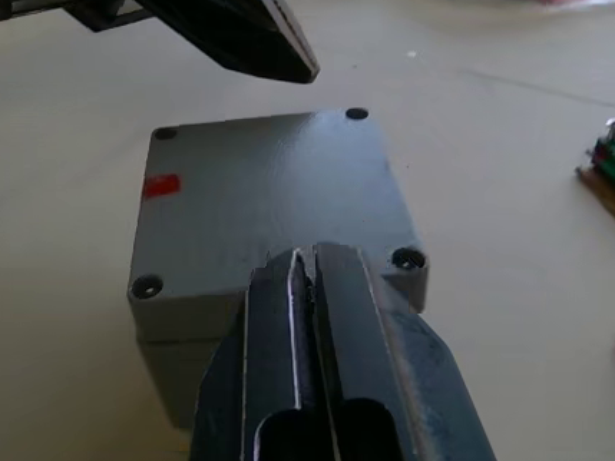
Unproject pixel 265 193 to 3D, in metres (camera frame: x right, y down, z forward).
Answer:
(-0.011, -0.009, 0.141)

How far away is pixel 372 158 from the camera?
0.148 metres

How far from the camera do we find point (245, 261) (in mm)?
123

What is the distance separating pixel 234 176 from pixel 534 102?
0.214 meters

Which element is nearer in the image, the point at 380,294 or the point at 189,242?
the point at 380,294

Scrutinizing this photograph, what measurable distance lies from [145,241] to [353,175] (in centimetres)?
5.4

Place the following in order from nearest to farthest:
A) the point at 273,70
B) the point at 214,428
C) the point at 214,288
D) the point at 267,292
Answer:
the point at 214,428
the point at 267,292
the point at 214,288
the point at 273,70

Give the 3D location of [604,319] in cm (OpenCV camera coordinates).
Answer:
(10.1, 3.1, 19.7)

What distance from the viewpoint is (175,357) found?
0.408 feet

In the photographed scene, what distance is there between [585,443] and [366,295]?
0.390ft

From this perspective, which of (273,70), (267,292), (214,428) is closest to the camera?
(214,428)

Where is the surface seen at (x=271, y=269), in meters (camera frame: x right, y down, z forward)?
(-0.006, 0.007, 0.099)

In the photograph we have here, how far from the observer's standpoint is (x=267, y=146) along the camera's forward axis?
0.154m

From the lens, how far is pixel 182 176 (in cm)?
14.6

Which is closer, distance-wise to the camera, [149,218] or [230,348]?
[230,348]

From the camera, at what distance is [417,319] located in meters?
0.075

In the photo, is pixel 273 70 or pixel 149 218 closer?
pixel 149 218

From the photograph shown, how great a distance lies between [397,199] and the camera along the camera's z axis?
134mm

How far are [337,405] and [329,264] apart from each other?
3.2 cm

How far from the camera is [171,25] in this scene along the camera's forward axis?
0.182m

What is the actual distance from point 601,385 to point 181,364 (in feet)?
0.427

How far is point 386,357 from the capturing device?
6.8 cm

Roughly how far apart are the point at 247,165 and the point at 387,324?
8.6cm
